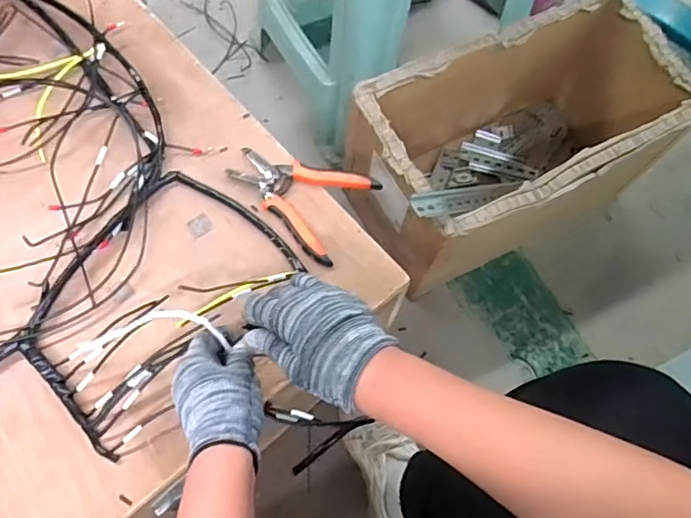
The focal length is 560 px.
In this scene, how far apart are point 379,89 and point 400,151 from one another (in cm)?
10.0

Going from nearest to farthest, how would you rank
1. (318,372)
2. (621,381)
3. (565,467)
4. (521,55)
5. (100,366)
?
1. (565,467)
2. (318,372)
3. (621,381)
4. (100,366)
5. (521,55)

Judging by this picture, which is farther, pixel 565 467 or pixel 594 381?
pixel 594 381

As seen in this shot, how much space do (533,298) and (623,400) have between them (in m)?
0.474

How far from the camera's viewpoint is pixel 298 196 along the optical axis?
0.626 m

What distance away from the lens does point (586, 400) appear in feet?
1.567

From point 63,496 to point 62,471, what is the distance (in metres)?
0.023

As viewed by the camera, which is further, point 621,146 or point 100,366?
point 621,146

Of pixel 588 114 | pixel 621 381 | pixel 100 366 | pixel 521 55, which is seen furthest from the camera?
pixel 588 114

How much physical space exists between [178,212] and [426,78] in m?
0.381

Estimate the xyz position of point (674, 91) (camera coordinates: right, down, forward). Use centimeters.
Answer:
(46.6, -23.4, 81.8)

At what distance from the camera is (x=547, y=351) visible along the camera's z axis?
2.933ft

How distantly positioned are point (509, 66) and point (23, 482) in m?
0.817

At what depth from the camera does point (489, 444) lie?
0.366 metres

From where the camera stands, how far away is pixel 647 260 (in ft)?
3.296

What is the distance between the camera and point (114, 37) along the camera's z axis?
700mm

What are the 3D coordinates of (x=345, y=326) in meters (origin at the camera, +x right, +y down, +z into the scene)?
(0.000, 0.052, 0.416)

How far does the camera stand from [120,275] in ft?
1.881

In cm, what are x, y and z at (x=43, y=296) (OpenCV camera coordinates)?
(-30.3, 3.9, 55.1)

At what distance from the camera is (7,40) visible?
2.210ft

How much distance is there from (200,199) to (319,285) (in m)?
0.240

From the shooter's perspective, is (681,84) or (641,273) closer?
(681,84)

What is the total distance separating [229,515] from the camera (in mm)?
350
